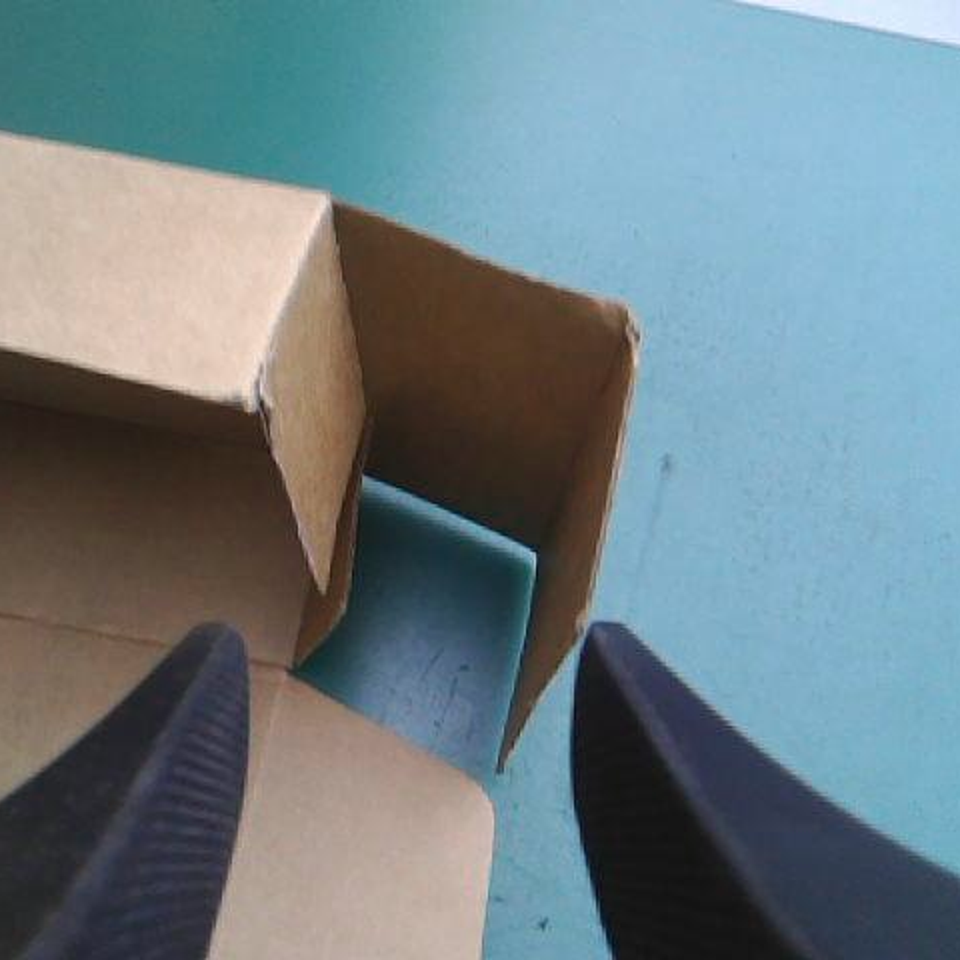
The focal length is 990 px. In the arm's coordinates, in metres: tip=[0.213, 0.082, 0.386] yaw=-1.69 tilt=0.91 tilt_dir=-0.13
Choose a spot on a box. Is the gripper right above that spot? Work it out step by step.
Box: at (25, 551)
Spot straight below the gripper: (379, 930)
Offset right in the picture ≈ -0.165 m
Offset up in the picture ≈ 0.153 m
Picture right, in the arm's axes = (cos(yaw), sin(yaw)) = (cos(-1.69), sin(-1.69)) = (-0.119, -0.993)
Picture up, in the arm's axes = (-sin(yaw), cos(yaw)) = (0.993, -0.119)
Move = offset right · picture right + offset up · picture up = -0.165 · (-0.119, -0.993) + 0.153 · (0.993, -0.119) = (0.172, 0.146) m
New position = tip + move = (0.213, 0.082) + (0.172, 0.146) = (0.385, 0.228) m
Length of the move = √(0.172² + 0.146²) = 0.226 m
Lined up (within 0.02 m)? 0.226 ≥ 0.02, so no
